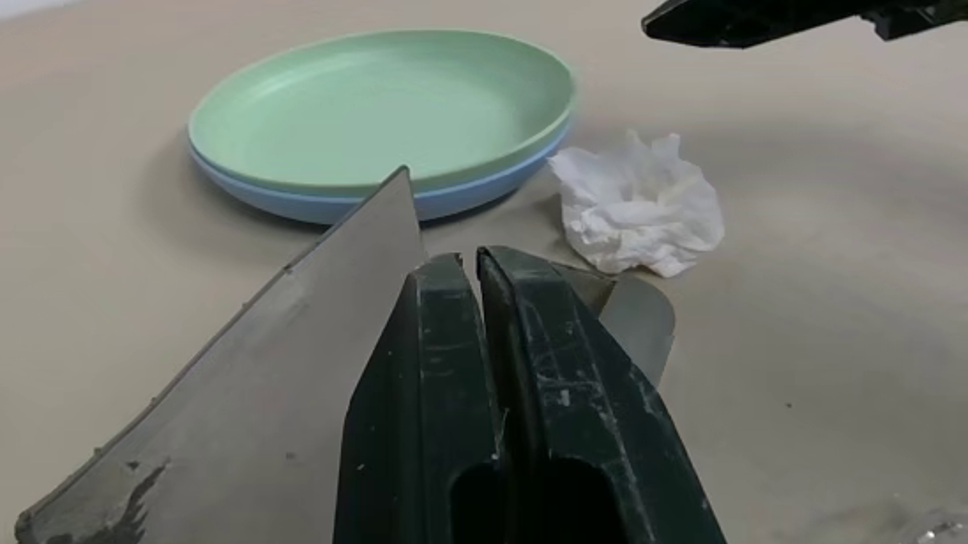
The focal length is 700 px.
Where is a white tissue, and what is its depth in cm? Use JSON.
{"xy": [640, 204], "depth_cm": 24.3}
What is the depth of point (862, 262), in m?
0.254
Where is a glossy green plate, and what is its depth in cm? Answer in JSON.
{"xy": [451, 105], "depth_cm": 37.6}
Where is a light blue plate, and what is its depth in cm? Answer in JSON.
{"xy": [435, 204], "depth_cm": 26.7}
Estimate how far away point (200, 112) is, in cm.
34.2
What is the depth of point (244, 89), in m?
0.376
